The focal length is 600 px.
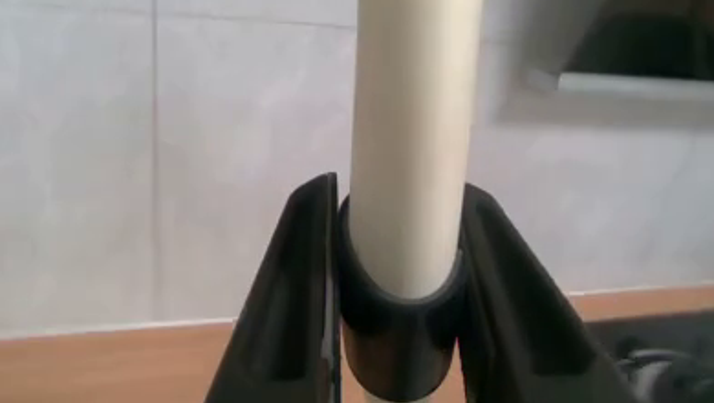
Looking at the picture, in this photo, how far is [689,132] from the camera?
0.922m

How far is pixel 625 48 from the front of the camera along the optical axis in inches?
25.72

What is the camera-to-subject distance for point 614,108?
850mm

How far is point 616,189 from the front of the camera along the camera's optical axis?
0.929 metres

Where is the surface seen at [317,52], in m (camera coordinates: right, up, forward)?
(-0.044, 0.165, 0.671)

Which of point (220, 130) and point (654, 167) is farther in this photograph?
point (654, 167)

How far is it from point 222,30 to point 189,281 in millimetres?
321

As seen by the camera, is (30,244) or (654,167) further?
(654,167)

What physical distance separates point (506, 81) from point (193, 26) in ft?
1.277

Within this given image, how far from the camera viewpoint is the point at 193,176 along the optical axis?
0.696 m

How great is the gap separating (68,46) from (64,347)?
1.106ft

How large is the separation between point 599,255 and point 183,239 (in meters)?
0.672

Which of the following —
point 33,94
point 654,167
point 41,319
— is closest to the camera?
point 33,94

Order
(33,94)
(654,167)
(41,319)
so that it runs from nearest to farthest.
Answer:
1. (33,94)
2. (41,319)
3. (654,167)

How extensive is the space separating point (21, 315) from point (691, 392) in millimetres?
840

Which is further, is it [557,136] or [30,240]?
[557,136]

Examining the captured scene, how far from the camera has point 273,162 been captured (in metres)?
0.719

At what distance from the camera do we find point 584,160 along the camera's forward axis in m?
0.877

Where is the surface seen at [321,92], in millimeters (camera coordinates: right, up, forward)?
(-41, 125, 696)

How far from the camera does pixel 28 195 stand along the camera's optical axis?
2.115 ft

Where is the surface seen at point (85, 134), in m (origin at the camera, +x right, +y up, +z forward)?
(-0.290, 0.071, 0.634)

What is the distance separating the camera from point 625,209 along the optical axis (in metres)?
0.960

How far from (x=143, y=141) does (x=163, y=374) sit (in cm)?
26.3
